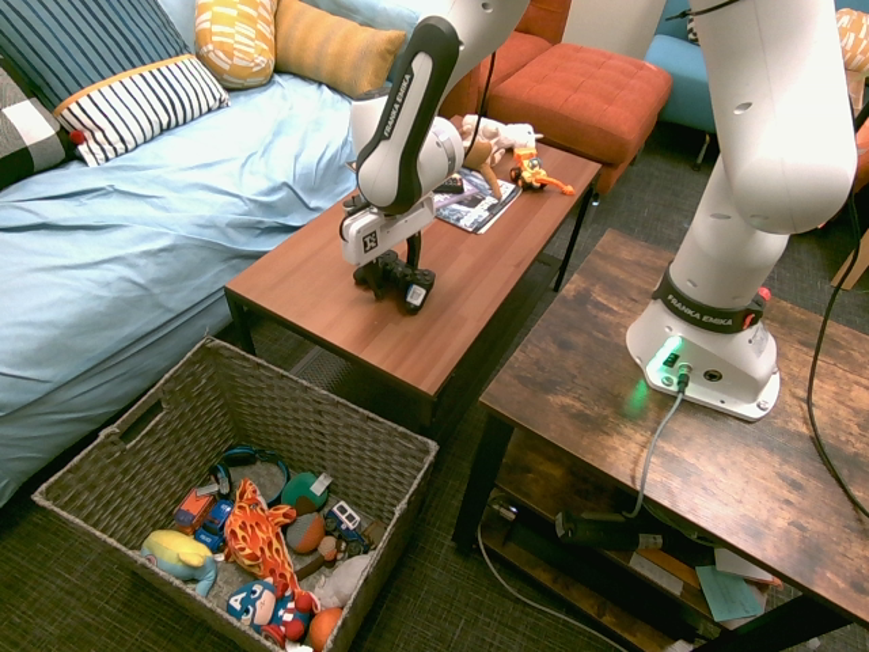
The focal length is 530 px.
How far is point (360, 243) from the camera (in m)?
0.861
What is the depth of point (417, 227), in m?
0.954
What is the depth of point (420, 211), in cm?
94.3
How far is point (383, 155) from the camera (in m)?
0.694
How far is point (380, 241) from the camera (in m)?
0.895
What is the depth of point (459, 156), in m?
0.785
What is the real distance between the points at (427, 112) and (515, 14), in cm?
14.5
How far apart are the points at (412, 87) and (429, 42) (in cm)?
5.3
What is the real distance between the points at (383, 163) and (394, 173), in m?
0.019
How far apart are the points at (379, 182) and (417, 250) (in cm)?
28.9
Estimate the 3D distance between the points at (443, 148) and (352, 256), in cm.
23.2
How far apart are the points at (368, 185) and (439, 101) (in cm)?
15.2
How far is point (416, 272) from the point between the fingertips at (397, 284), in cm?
4.4
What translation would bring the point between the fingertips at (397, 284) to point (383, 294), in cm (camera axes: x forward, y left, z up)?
-3.8, 2.2, -2.0
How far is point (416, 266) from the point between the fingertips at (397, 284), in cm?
4.9
